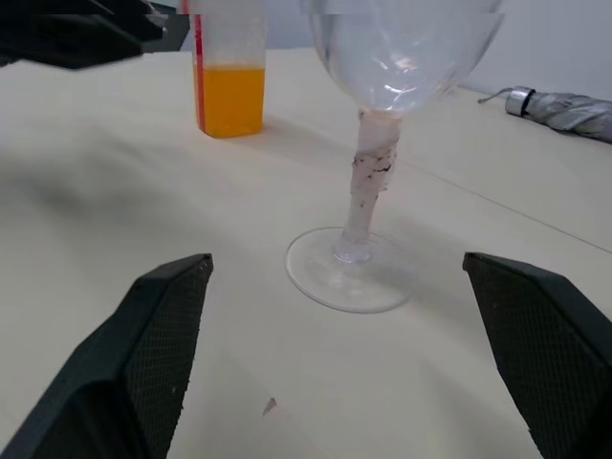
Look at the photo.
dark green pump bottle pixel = not found
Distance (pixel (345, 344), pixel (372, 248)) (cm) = 7
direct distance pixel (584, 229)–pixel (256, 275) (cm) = 23
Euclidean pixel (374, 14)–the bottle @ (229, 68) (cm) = 22
